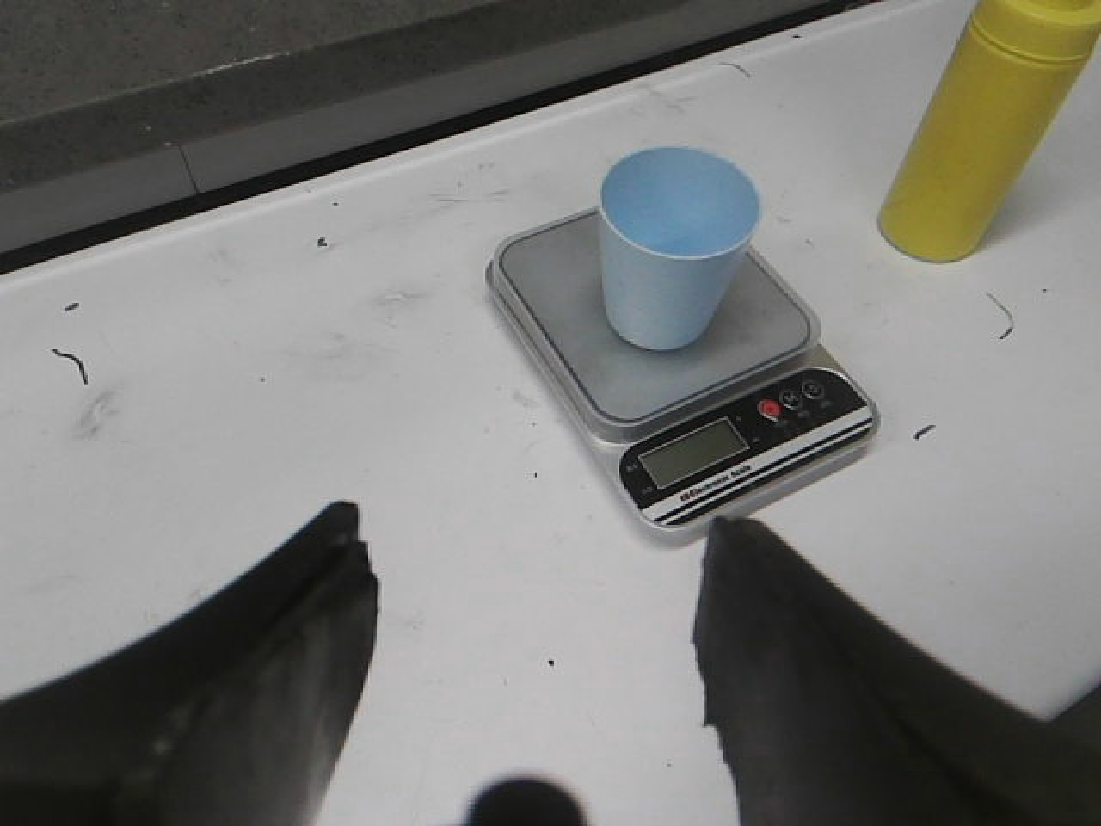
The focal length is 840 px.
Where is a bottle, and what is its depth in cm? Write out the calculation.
Position in the image: (1022, 50)
Edge pixels: (936, 93), (1037, 144)
Span in the image = √((1037 − 936)² + (144 − 93)²) = 113 px
Real span ≈ 6.2 cm
Depth = focal length × real span ÷ span in the image = 840 × 6.2 ÷ 113 = 46.1 cm
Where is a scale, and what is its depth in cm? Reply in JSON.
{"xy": [709, 429], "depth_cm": 43.3}
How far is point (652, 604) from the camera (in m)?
0.399
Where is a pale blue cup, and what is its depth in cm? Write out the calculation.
Position in the image: (678, 207)
Edge pixels: (680, 148), (680, 346)
Span in the image = 346 − 148 = 198 px
Real span ≈ 9.8 cm
Depth = focal length × real span ÷ span in the image = 840 × 9.8 ÷ 198 = 41.6 cm
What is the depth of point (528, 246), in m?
0.486
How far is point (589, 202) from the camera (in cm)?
56.8
